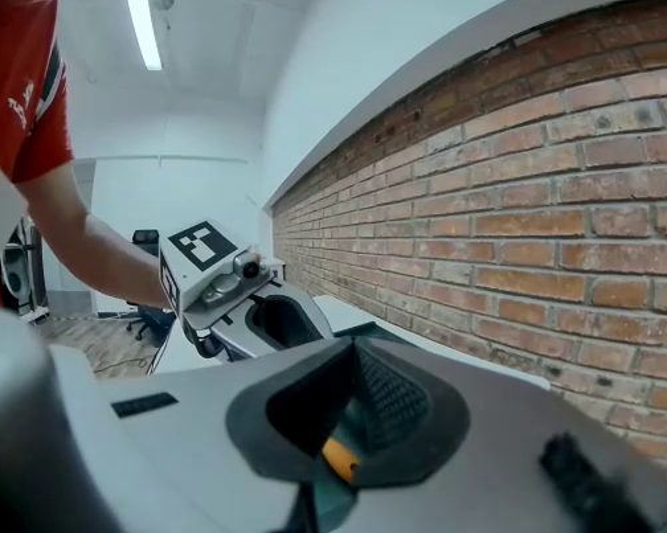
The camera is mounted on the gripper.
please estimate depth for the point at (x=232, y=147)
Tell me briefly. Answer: 93.7 in, roughly.
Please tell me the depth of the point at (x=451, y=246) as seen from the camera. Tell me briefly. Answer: 17.7 in.
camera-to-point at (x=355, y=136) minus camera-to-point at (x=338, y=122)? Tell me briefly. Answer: 5.8 in behind.
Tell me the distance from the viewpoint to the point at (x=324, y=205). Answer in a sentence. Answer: The camera is 44.1 in from the point at (x=324, y=205).
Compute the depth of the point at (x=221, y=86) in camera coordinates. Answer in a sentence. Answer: I'd estimate 78.6 in.
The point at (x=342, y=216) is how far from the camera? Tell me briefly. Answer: Around 37.1 in.
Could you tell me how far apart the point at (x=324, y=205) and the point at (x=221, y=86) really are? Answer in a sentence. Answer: I get 110.2 in.
